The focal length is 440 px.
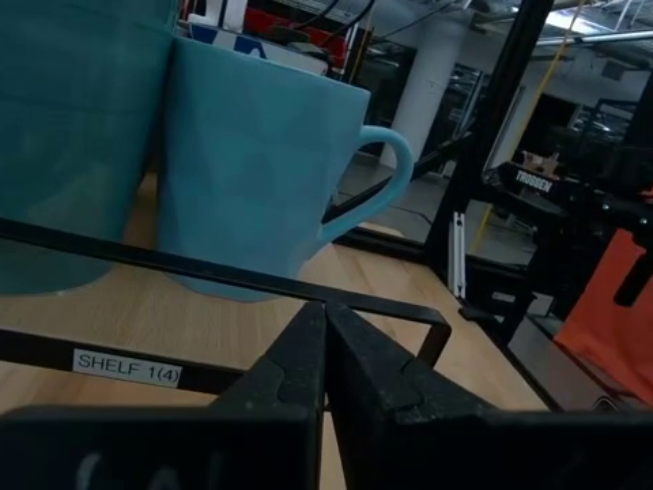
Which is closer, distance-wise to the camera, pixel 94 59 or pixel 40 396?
pixel 94 59

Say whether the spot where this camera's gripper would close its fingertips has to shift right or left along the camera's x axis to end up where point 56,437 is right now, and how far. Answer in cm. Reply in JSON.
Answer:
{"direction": "left", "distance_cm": 2.2}

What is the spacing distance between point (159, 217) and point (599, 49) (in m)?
5.887

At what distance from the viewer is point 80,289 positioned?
0.525ft

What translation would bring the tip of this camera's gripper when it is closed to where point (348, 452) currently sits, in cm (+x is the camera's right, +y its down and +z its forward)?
(0.3, 1.9, -2.8)

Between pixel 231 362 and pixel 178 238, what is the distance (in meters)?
0.065

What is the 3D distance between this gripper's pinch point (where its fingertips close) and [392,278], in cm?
60.8

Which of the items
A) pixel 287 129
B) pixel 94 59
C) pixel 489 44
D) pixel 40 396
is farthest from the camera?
pixel 489 44

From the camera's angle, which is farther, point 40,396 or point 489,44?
point 489,44

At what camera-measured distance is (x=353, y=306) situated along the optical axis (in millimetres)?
144

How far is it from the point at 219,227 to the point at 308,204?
0.038 meters

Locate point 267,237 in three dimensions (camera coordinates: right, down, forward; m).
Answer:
(-0.025, -0.003, 0.186)

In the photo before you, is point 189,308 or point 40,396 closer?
point 189,308

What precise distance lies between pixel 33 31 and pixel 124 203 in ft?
0.229

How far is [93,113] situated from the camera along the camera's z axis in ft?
0.459

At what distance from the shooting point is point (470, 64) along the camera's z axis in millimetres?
5178

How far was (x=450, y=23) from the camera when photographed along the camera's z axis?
16.527 ft

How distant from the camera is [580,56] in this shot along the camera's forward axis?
16.204ft

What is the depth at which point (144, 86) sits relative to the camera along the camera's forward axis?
15.4 cm

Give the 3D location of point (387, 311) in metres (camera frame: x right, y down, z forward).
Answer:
(0.020, 0.022, 0.148)

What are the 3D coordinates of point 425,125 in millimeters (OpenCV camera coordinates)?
(1157, -1413, 5355)

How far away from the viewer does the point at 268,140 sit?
0.542 ft

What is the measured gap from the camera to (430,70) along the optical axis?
5.167 m

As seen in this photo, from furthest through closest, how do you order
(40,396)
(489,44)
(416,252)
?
1. (489,44)
2. (416,252)
3. (40,396)

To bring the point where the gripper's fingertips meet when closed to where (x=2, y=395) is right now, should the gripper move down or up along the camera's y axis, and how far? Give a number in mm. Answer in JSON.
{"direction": "down", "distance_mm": 75}

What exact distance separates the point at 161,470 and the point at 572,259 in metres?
0.954

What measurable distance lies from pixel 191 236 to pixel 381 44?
5.422 meters
